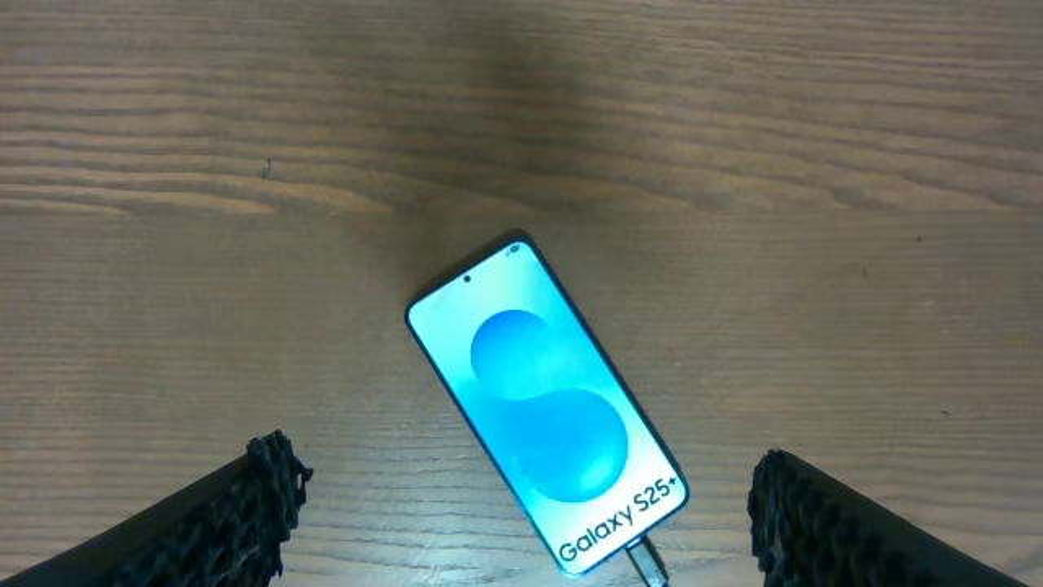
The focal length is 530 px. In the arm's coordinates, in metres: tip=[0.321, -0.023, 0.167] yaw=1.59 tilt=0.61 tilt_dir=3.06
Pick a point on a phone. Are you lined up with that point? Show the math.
Phone: at (559, 424)
Spot straight below the gripper: (500, 412)
Error right in the image ≈ 0.029 m
Error up in the image ≈ -0.006 m
Image right, in the arm's axes = (cos(yaw), sin(yaw)) = (cos(1.59), sin(1.59)) = (-0.019, 1.000)
Image up, in the arm's axes = (-sin(yaw), cos(yaw)) = (-1.000, -0.019)
Move = error right × image right + error up × image up = 0.029 × (-0.019, 1.000) + (-0.006) × (-1.000, -0.019) = (0.005, 0.029) m
New position = tip + move = (0.321, -0.023) + (0.005, 0.029) = (0.326, 0.006) m
Length of the move = √(0.005² + 0.029²) = 0.029 m
Lined up (within 0.02 m)? 0.029 ≥ 0.02, so no
